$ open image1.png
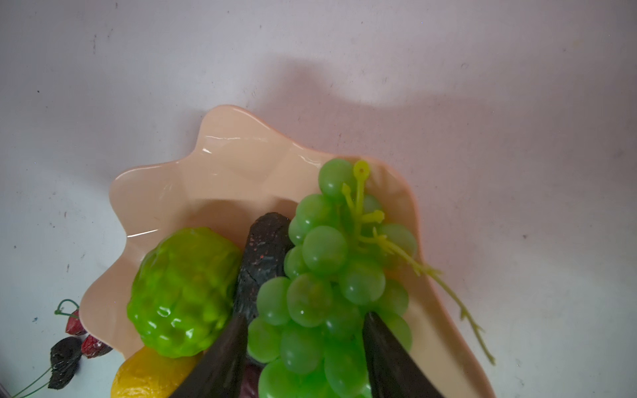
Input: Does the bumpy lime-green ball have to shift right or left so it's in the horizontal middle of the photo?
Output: right
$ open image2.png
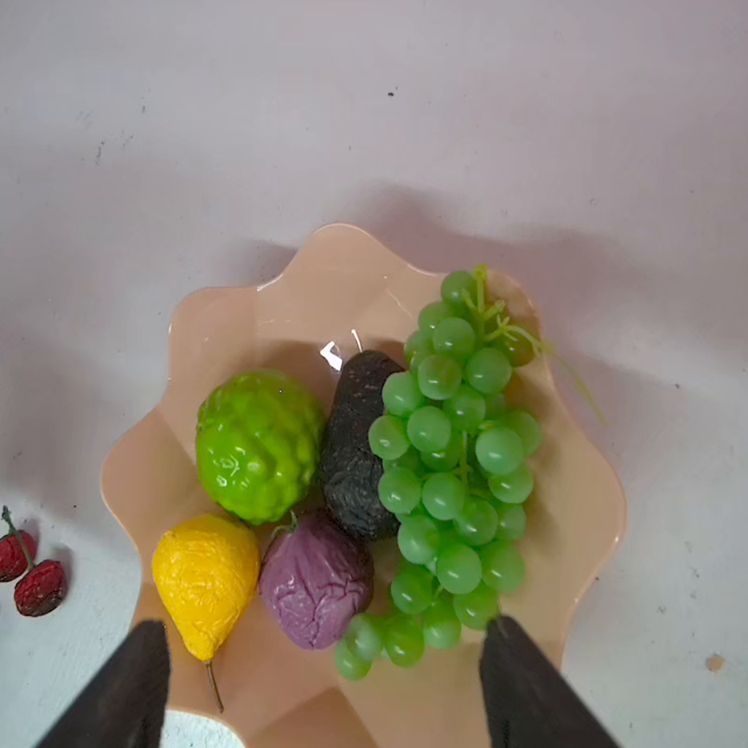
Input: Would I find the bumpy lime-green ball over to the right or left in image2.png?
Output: left
